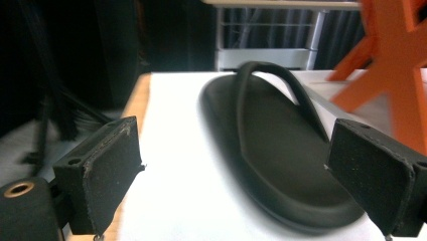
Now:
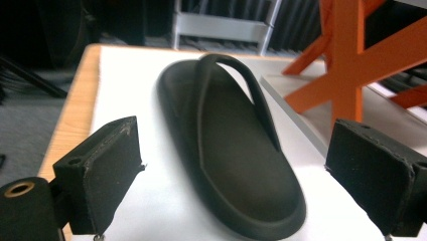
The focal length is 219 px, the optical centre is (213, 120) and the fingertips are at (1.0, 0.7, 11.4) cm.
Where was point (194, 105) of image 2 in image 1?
[235, 103]
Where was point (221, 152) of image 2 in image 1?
[264, 145]
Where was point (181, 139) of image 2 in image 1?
[222, 133]
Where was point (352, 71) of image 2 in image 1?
[405, 53]
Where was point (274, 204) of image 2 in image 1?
[324, 191]
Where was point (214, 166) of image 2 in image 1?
[257, 156]
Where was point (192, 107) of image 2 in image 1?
[233, 105]
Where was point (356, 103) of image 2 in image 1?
[417, 94]
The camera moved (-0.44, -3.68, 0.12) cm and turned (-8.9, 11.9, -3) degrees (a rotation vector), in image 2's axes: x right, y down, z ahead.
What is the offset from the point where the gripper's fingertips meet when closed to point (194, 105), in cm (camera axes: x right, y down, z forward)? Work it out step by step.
Match in image 1: (235, 103)
Lens distortion: small
With the camera's turn undone = (235, 103) rotated by (8.9, -11.9, 3) degrees = (191, 68)
Disparity in y = 68 − 105 = -37 px
Pixels from centre = 68 − 120 = -52 px
Depth = (focal length × move down − pixels from centre × move ahead) / disparity = (219 × (-3.68) − (-52) × 0.12) / (-37) = (-805.92 − (-6.24)) / (-37) = -799.68 / (-37) = 21.6 cm
Right of the camera = (x − centre x) × depth / focal length = (194 − 213) × 21.6 / 219 = -1.9 cm
Down from the camera = (y − centre y) × depth / focal length = (105 − 120) × 21.6 / 219 = -1.5 cm
Offset = (right, down, depth) − fingertips = (-1.9, -1.5, 21.6) − (1.0, 0.7, 11.4) = (-2.9, -2.2, 10.2) cm
If I closed now, would that point be between the fingertips? no
